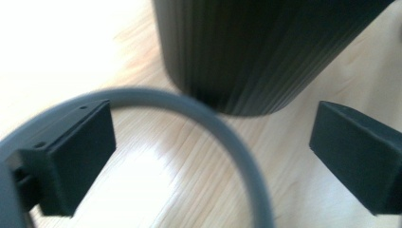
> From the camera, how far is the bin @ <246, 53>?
about 151mm
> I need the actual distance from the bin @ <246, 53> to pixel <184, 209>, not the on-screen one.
about 144mm
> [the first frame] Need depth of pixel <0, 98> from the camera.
about 226mm
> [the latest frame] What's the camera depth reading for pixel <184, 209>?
about 186mm
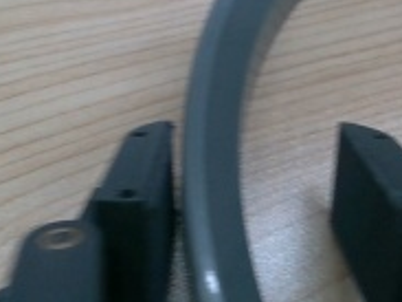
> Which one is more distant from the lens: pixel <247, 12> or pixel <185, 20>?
pixel <185, 20>
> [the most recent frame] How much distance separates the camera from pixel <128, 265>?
about 76mm
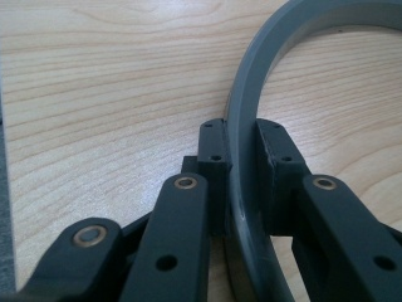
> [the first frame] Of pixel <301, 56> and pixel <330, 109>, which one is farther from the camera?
pixel <301, 56>
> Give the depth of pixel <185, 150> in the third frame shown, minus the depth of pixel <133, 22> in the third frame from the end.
-191mm
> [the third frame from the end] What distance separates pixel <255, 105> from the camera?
about 215mm
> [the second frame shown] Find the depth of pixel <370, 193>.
about 79mm
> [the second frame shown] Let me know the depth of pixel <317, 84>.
about 128mm
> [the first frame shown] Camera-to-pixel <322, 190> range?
about 204mm
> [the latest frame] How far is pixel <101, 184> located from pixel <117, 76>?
about 50mm
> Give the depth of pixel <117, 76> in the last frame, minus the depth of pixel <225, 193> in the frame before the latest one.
39mm
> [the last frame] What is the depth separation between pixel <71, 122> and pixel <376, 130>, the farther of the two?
about 23mm
